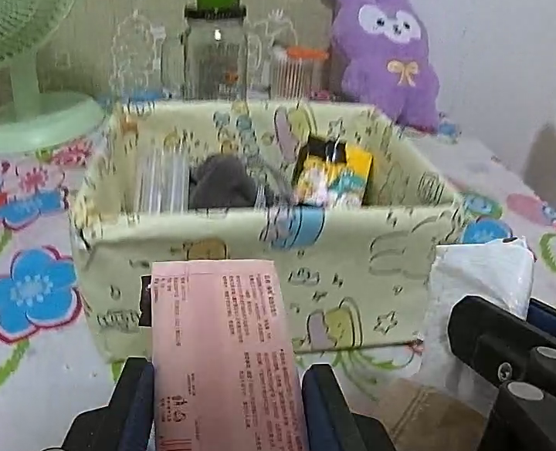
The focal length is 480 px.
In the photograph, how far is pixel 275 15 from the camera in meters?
0.635

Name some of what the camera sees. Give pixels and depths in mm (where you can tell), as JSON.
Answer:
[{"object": "storage box", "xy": [266, 251]}, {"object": "flat pink packet", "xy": [232, 405], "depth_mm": 112}]

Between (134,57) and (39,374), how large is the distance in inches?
20.18

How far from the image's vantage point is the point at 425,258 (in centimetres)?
23.7

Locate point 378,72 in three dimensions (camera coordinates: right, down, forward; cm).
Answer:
(12.9, -19.2, 56.6)

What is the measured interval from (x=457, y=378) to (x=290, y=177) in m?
0.248

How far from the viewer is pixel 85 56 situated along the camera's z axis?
1.996 feet

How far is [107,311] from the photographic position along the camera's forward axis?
221 millimetres

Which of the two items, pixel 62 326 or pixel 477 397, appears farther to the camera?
pixel 62 326

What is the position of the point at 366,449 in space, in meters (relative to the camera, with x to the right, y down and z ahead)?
(0.018, 0.042, 0.082)

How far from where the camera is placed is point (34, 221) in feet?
1.185

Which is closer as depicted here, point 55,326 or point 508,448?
point 508,448

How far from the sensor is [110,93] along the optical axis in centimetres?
64.2

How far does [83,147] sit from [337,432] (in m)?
0.477

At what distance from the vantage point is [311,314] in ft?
0.807

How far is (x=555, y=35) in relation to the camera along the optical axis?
720 mm

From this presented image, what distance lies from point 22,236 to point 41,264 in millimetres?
47

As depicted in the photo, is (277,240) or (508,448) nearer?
(508,448)
